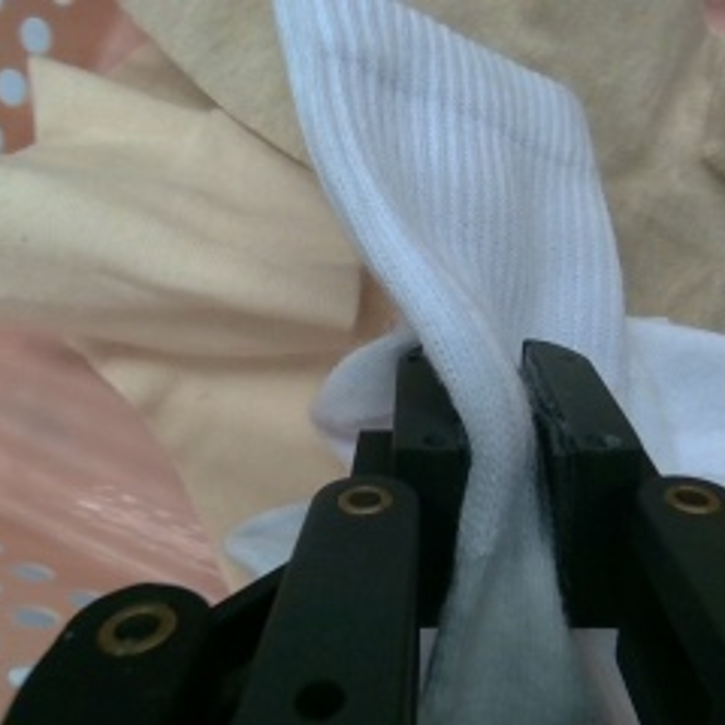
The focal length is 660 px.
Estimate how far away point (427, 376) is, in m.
0.094
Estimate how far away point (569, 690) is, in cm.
8.1
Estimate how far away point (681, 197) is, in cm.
15.3
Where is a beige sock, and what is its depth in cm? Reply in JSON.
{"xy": [143, 234], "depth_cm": 12.3}
